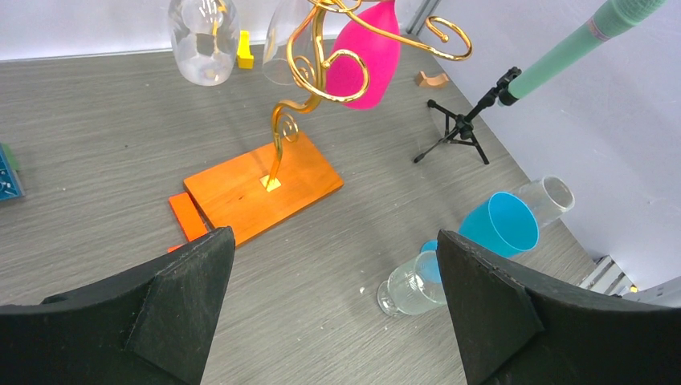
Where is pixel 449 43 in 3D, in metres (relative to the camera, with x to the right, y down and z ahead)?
(0.282, -0.387, 0.893)

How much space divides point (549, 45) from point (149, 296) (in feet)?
2.801

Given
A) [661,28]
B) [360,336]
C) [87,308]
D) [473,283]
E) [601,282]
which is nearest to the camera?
[87,308]

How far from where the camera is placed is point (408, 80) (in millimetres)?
809

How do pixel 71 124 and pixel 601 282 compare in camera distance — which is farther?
pixel 601 282

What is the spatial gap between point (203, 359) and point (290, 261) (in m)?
0.377

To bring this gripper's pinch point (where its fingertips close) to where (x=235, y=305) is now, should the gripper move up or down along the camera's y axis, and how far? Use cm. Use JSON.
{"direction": "down", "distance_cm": 12.4}

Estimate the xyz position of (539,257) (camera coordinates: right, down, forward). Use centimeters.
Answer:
(38.7, 12.6, 67.1)

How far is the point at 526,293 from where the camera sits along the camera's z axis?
3.12 inches

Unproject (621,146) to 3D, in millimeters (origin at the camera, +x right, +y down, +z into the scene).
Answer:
(543, -90, 662)

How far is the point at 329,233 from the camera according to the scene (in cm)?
53.6

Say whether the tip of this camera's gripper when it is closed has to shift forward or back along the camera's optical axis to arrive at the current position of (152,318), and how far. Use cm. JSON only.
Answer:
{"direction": "back", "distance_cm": 6.5}

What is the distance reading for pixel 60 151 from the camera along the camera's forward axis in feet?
1.491

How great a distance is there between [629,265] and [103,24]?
107.3 cm

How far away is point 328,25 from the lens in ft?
2.577

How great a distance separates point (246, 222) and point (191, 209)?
0.245 ft

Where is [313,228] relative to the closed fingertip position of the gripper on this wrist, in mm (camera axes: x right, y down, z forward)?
(-38, 36, 380)

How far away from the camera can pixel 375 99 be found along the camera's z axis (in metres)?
0.426

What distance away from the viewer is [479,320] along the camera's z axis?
0.340 ft

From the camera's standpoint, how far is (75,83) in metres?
0.511

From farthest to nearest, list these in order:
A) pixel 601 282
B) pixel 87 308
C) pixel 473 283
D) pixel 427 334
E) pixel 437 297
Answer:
1. pixel 601 282
2. pixel 427 334
3. pixel 437 297
4. pixel 473 283
5. pixel 87 308

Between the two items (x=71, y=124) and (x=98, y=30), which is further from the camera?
(x=98, y=30)

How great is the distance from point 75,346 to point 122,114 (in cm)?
55.0

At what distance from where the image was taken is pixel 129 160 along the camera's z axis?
0.481 metres

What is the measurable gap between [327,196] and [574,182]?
0.563 metres

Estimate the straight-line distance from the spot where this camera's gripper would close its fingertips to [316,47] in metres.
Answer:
0.228

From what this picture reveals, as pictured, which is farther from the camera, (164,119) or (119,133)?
(164,119)
